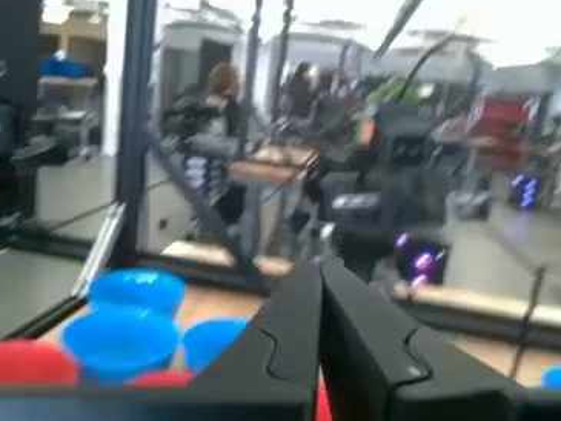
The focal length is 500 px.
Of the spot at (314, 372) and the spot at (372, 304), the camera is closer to the spot at (314, 372).
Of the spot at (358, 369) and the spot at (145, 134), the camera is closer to the spot at (358, 369).
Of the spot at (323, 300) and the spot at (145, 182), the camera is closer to the spot at (323, 300).
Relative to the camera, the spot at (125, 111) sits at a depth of 28.3 in.
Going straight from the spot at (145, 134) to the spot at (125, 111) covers 1.7 in.
